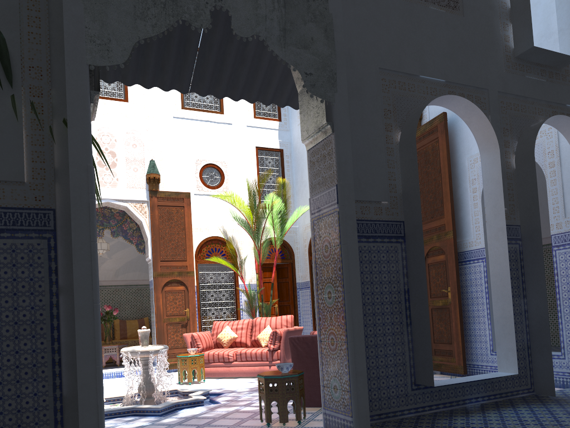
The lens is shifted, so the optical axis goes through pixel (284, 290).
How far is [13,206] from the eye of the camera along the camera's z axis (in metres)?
1.97

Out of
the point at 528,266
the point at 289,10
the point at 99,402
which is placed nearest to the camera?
the point at 99,402

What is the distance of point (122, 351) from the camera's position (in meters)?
4.15

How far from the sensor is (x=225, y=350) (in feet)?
19.2

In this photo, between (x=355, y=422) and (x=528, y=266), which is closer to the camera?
(x=355, y=422)

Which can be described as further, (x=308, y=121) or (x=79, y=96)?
(x=308, y=121)

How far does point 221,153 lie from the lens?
730 cm

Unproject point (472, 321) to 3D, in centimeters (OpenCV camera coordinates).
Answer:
(175, 28, 455)

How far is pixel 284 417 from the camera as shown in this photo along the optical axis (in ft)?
9.94

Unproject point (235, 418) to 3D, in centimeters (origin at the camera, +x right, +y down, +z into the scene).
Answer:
(-35, 88, 338)

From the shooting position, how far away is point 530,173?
314 centimetres

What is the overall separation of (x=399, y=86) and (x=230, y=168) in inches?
187

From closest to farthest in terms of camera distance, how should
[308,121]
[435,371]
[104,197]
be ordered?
[308,121]
[435,371]
[104,197]

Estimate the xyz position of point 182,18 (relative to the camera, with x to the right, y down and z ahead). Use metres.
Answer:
(-0.43, -1.13, 2.03)

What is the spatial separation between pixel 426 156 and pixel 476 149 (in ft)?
1.82

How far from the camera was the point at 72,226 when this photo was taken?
1794 mm

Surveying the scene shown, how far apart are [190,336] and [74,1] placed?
4.43 metres

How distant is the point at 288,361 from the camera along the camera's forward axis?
18.3 ft

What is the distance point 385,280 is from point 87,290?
1592 millimetres

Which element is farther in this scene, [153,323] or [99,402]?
[153,323]

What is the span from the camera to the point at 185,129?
23.3ft

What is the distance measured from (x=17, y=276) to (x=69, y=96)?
73cm

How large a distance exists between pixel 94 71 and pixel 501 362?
8.94 ft
